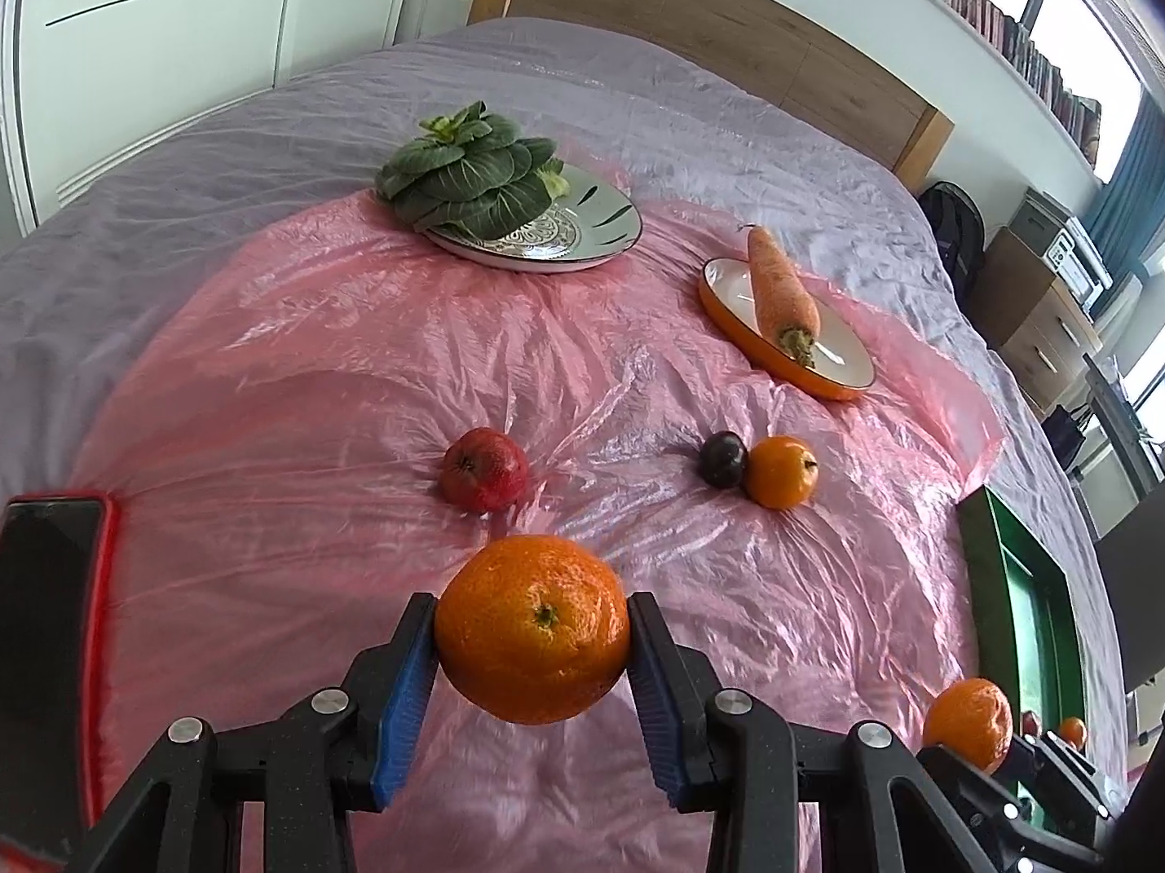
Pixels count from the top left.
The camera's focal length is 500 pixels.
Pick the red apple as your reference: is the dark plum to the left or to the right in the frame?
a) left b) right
b)
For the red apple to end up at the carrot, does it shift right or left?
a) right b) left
a)
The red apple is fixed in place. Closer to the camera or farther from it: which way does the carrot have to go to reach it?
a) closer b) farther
a)
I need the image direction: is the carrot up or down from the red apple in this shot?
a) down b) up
b)
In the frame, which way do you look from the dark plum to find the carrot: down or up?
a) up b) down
a)
